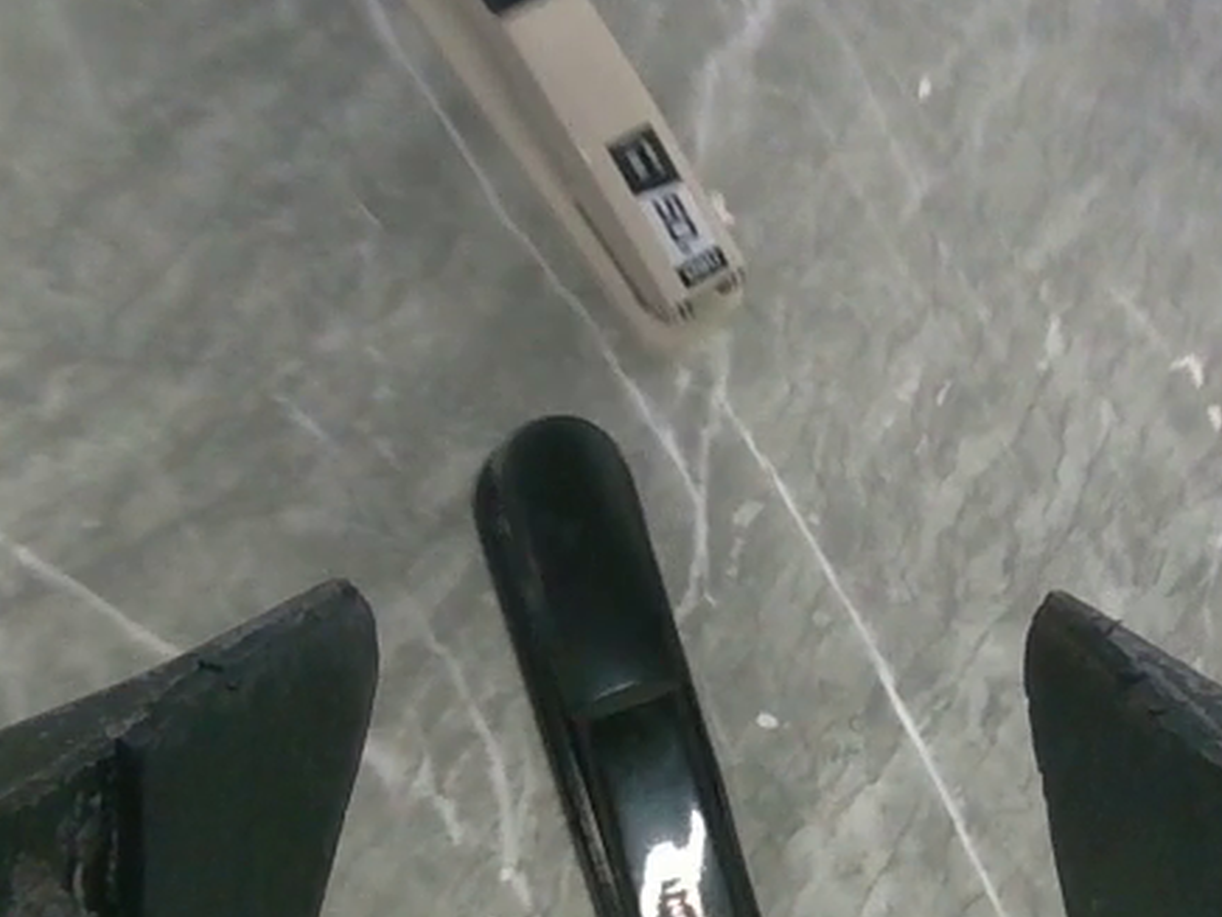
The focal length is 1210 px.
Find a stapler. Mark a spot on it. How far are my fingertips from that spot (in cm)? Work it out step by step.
Where the fingertips would meet: pixel (695, 612), depth ≈ 14.9 cm
Stapler: pixel (629, 778), depth ≈ 25.8 cm
Ahead = object depth - fingertip depth = 25.8 - 14.9 = 10.9 cm
Right of the fingertips ≈ -1.9 cm
Down from the fingertips ≈ 4.8 cm
Total distance = √(ahead² + right² + down²) = √(10.9² + (-1.9)² + 4.8²) = 12.1 cm
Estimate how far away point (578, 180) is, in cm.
30.5
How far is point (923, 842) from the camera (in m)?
0.314
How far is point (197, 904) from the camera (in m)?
0.101
